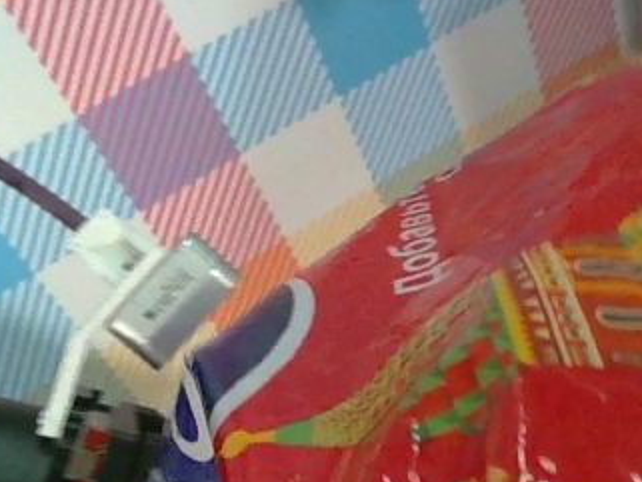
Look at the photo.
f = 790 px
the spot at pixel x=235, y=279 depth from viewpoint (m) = 0.26
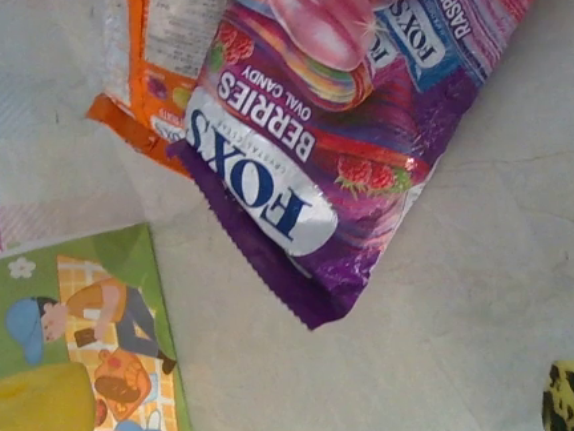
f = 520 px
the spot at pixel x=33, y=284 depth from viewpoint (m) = 0.31
